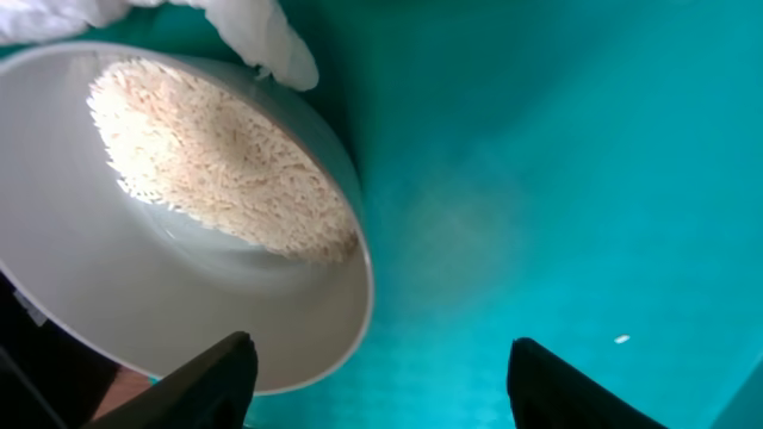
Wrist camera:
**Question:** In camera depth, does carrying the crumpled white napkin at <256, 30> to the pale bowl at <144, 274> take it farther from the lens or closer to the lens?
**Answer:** farther

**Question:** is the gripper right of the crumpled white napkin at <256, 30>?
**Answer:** yes

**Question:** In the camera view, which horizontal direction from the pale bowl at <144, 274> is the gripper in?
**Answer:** right

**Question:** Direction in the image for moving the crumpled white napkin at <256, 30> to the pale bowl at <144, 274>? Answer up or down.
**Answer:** down

